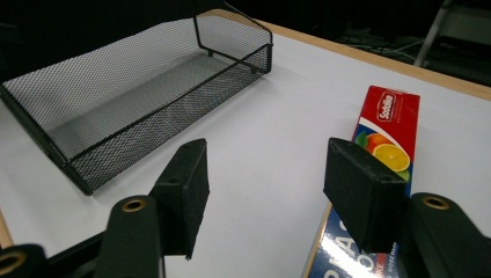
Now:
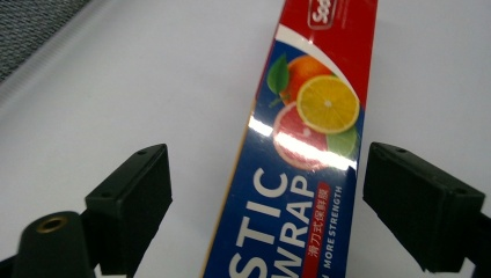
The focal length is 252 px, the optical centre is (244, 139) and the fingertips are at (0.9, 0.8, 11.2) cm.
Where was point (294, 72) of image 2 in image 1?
[370, 140]
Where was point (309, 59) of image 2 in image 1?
[379, 135]
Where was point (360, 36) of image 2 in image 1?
[409, 127]
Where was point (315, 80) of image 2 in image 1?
[383, 145]
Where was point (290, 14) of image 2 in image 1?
[366, 112]
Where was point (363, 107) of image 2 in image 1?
[411, 161]
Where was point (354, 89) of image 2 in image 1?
[406, 152]
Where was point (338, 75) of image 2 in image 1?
[396, 144]
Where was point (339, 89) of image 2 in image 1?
[397, 151]
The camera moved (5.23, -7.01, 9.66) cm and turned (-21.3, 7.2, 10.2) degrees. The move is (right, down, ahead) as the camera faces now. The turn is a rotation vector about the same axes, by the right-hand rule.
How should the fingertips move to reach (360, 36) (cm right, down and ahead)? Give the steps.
Match in image 1: (409, 127)
Lens distortion: small
Without the rotation = (409, 127) rotated by (21.3, -7.2, -10.2) degrees = (369, 3)
Disparity in y = 3 − 36 = -33 px
Pixels from centre = 3 − 139 = -136 px
Depth = (focal length × move down − pixels from centre × move ahead) ÷ disparity = (252 × (-7.01) − (-136) × 9.66) ÷ (-33) = (-1766.52 − (-1313.76)) ÷ (-33) = -452.76 ÷ (-33) = 13.7 cm
Right of the camera ≈ 6.4 cm
Down from the camera ≈ -5.7 cm
From the fingertips = (right, down, depth) − fingertips = (6.4, -5.7, 13.7) − (0.9, 0.8, 11.2) = (5.5, -6.5, 2.5) cm
Between the fingers? no
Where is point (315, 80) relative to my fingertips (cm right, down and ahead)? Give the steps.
Match in image 1: (383, 145)
Lens distortion: small
Without the rotation = (383, 145) rotated by (21.3, -7.2, -10.2) degrees = (344, 27)
Disparity in y = 27 − 80 = -53 px
Pixels from centre = 27 − 139 = -112 px
Depth = (focal length × move down − pixels from centre × move ahead) ÷ disparity = (252 × (-7.01) − (-112) × 9.66) ÷ (-53) = (-1766.52 − (-1081.92)) ÷ (-53) = -684.6 ÷ (-53) = 12.9 cm
Right of the camera = (x − centre x) × depth ÷ focal length = (315 − 244) × 12.9 ÷ 252 = 3.6 cm
Down from the camera = (y − centre y) × depth ÷ focal length = (80 − 139) × 12.9 ÷ 252 = -3.0 cm
From the fingertips = (right, down, depth) − fingertips = (3.6, -3.0, 12.9) − (0.9, 0.8, 11.2) = (2.7, -3.8, 1.7) cm
Between the fingers? no
